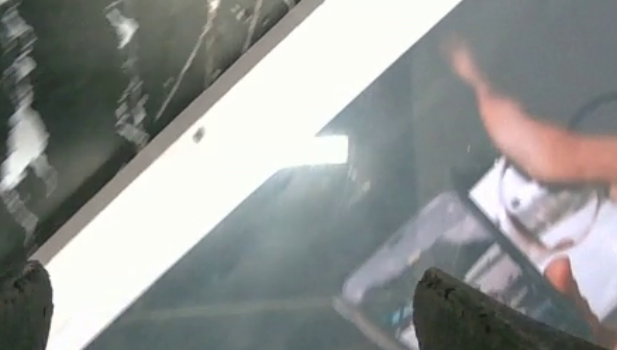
Let me know the depth of the spot at pixel (569, 266).
=> The camera is 293 millimetres from the spot at pixel (569, 266).
I need to know which of the spot at pixel (435, 329) and the spot at pixel (445, 233) is farther from the camera.
=> Farther: the spot at pixel (445, 233)
camera to the spot at pixel (114, 240) distance pls
=> Looks like 210 millimetres.
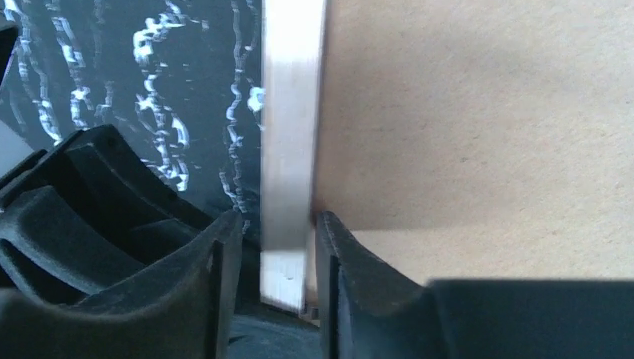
Let me know the depth of the spot at pixel (332, 256).
=> The camera is 109 millimetres from the spot at pixel (332, 256).
I need to know which of the spot at pixel (147, 248) and the spot at pixel (80, 60) is farther from the camera.
=> Farther: the spot at pixel (80, 60)
camera to the spot at pixel (194, 246) distance pls
=> Looks like 106 millimetres.
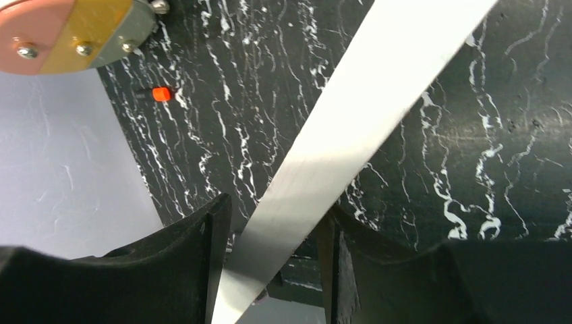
Let me know the depth of the spot at pixel (535, 217).
=> The camera is 356 millimetres from the spot at pixel (535, 217).
I need to know which of the spot at pixel (92, 252) and the spot at pixel (417, 117) is farther from the camera.
=> Farther: the spot at pixel (92, 252)
camera to the spot at pixel (452, 122) distance pls
=> Looks like 362 millimetres.
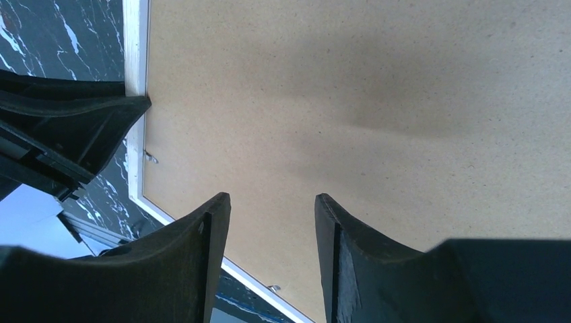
Let me know the depth of the spot at pixel (36, 27).
=> The camera is 297 millimetres from the spot at pixel (36, 27).
I need to know which of the spot at pixel (328, 272) and the spot at pixel (36, 49) is farther from the camera.
=> Farther: the spot at pixel (36, 49)
camera to the spot at pixel (321, 175) distance pls
=> Looks like 223 millimetres.
